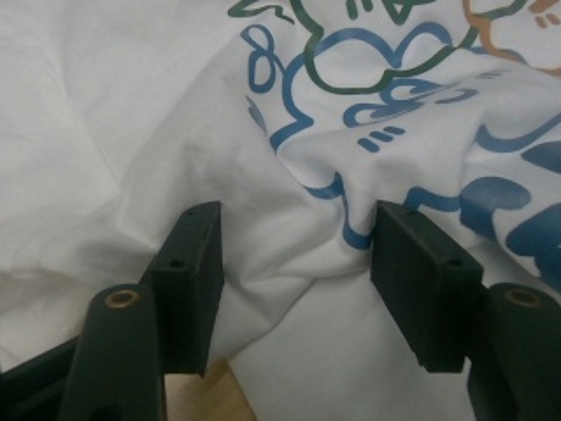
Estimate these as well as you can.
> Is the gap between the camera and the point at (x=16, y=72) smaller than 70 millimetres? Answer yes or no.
No.
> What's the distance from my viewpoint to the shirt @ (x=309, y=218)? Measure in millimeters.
Somewhere near 98 millimetres.
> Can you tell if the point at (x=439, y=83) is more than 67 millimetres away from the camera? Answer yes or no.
Yes.
